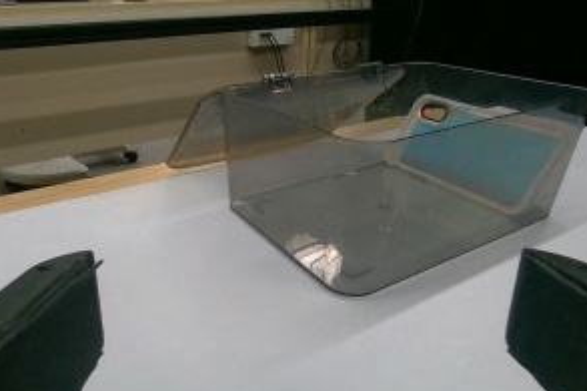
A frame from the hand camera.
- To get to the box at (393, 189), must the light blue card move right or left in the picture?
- Left.
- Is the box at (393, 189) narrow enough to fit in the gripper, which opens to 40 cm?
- Yes.
